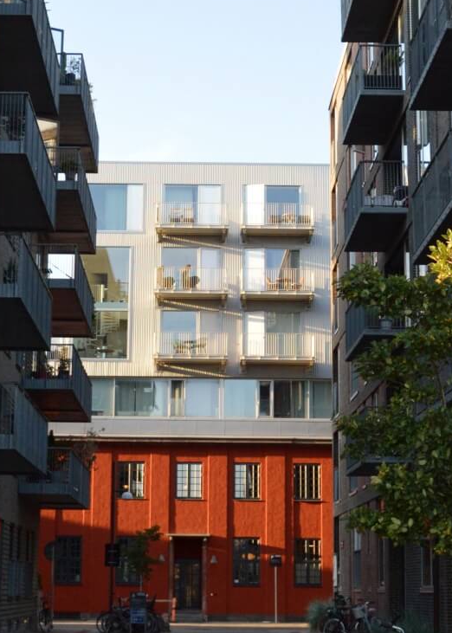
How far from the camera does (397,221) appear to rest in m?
28.8

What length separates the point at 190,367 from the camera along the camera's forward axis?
51.9m

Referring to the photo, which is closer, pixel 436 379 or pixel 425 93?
pixel 436 379

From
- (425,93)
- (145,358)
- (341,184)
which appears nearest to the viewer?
(425,93)

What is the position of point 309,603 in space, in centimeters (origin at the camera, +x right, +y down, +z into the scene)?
(313, 1072, 4672)

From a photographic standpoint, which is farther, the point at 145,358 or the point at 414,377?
the point at 145,358

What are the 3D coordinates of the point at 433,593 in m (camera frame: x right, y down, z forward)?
(4.17, 5.57, 25.15)

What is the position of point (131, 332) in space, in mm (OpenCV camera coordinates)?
(-3958, 700, 52788)

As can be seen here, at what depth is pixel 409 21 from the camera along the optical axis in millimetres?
28801

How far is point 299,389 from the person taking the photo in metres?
51.6

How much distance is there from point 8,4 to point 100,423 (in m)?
28.8

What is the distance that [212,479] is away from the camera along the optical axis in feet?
165

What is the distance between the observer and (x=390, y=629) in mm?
18341

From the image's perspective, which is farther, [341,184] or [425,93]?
[341,184]

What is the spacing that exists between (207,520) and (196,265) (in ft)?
35.7

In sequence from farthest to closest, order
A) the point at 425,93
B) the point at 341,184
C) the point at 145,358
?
the point at 145,358 > the point at 341,184 > the point at 425,93

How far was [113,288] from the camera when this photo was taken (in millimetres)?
53149

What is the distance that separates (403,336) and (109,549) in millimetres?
29710

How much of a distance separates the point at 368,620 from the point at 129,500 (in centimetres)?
2401

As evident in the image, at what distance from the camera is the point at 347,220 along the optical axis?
31.4 m

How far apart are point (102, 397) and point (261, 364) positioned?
21.7ft

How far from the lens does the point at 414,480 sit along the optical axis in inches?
521

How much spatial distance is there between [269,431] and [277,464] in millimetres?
1350
